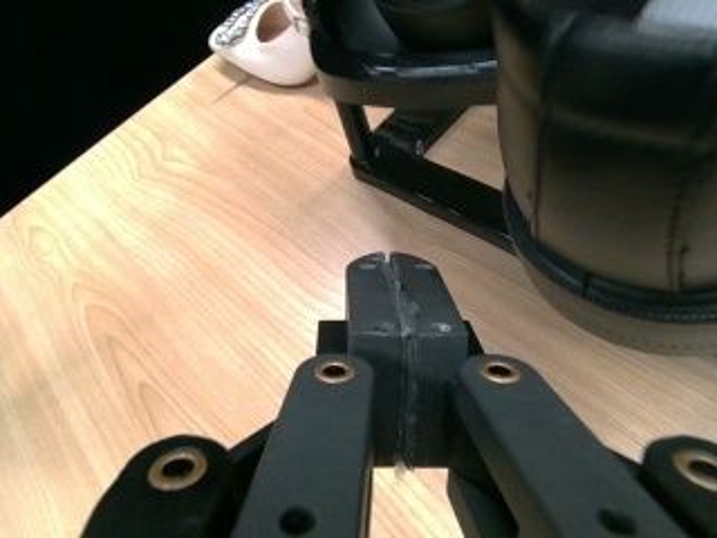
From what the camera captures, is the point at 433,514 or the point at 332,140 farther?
the point at 332,140

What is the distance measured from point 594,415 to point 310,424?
7.73 inches

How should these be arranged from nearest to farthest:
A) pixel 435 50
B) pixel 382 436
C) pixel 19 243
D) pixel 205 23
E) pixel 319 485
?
pixel 319 485 < pixel 382 436 < pixel 435 50 < pixel 19 243 < pixel 205 23

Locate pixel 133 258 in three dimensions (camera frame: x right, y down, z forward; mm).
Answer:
(-165, -7, 352)

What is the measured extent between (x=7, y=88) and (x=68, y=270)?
0.32m

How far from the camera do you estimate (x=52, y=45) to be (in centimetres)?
53.9

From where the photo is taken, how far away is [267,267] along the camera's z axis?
31.4 centimetres

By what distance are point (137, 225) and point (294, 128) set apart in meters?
0.14

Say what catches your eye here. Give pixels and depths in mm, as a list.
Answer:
- shoe (267,36): 412 mm

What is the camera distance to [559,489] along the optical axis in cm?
5.1

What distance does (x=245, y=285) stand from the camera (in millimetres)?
310

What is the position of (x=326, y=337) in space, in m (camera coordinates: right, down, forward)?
(-0.006, 0.013, 0.095)

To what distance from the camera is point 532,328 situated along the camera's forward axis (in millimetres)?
246

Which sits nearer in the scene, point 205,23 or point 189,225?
point 189,225

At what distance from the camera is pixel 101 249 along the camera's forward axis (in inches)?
14.46

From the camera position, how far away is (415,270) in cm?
10.8

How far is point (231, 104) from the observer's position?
429 mm

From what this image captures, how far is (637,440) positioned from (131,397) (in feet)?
0.87
